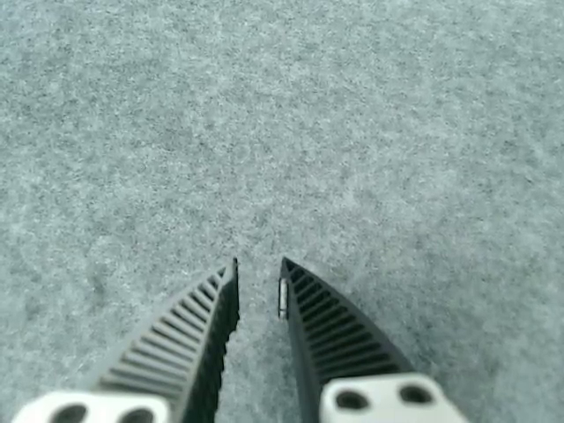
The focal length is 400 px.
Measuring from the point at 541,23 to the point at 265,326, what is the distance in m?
0.25

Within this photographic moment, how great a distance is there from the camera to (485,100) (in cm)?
21.5

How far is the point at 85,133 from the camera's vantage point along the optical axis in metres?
0.20

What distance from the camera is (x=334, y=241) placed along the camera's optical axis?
0.18 metres

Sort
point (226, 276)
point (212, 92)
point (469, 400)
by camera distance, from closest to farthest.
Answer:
point (226, 276) → point (469, 400) → point (212, 92)

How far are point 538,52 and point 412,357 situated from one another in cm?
19.6

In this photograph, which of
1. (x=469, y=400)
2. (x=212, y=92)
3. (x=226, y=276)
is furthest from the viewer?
(x=212, y=92)

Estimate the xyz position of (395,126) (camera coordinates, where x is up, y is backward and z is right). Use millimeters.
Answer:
(44, -205, 59)

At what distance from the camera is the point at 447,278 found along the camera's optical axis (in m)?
0.17

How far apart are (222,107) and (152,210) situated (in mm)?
64

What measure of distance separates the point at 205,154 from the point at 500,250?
14.4cm

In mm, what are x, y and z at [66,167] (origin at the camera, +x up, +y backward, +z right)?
(21, -190, -101)

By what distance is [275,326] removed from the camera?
0.545ft

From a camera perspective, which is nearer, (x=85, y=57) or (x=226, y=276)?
(x=226, y=276)

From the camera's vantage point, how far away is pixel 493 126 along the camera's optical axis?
20.8cm

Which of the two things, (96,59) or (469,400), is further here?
(96,59)

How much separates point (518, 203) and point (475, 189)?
2.1 centimetres

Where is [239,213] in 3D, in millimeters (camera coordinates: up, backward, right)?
(0, -183, -19)

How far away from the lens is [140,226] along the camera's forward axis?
0.592 feet

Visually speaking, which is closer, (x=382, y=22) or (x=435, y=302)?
(x=435, y=302)

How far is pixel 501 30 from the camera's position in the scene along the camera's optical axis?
0.24 m

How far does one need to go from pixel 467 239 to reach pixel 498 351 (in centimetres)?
4.8

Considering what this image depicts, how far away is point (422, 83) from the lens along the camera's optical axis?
218 millimetres
